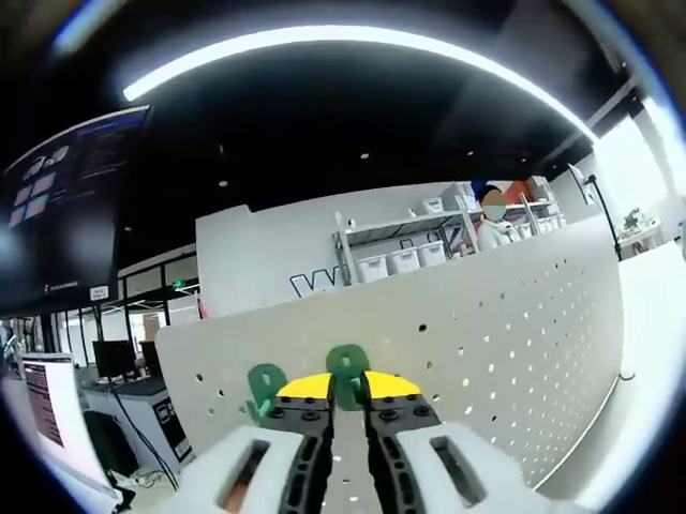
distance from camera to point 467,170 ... 3.1 metres
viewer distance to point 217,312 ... 2.3 metres
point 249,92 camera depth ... 1.4 metres
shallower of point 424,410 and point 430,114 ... Point 424,410
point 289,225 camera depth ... 2.8 metres
